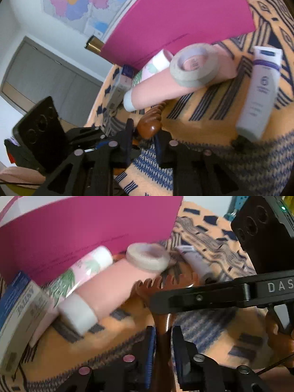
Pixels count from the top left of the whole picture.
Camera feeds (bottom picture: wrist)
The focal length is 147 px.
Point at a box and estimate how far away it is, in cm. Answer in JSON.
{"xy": [86, 220], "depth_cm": 14.0}
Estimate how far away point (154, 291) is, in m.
0.140
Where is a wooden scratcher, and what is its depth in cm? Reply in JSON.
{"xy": [163, 354], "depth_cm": 10.7}
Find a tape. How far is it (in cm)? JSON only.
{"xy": [147, 256], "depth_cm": 18.0}
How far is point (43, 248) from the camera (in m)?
0.123
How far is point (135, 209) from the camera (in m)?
0.172
